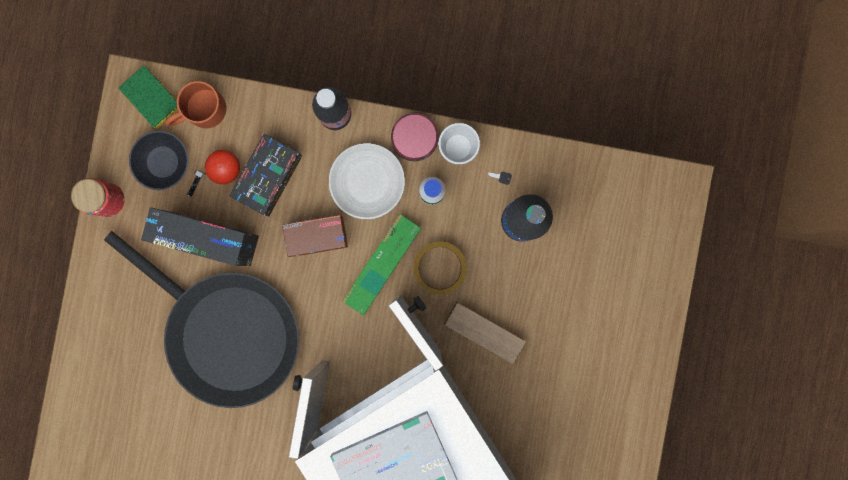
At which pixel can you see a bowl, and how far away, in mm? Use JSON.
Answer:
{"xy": [366, 181], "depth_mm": 2432}

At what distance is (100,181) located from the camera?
7.563ft

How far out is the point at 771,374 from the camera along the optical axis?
3.246 m

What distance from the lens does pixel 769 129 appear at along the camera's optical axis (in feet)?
10.687

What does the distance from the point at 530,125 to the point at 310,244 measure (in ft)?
3.457

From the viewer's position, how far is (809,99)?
124.36 inches

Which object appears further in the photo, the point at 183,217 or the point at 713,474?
the point at 713,474

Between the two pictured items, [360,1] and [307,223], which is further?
[360,1]

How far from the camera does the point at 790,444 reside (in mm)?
3243

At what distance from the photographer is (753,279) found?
3251 mm

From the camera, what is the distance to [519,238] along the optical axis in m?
2.295

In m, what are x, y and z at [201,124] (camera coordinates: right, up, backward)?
(-0.392, 0.203, -2.370)

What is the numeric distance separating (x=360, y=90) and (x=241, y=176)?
948mm

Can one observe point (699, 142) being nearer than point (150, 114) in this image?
No

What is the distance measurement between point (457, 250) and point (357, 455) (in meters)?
0.514

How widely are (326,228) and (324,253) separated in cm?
9.4

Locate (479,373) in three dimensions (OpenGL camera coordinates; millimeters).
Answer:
(100, -241, -2430)

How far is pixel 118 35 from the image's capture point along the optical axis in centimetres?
326.1
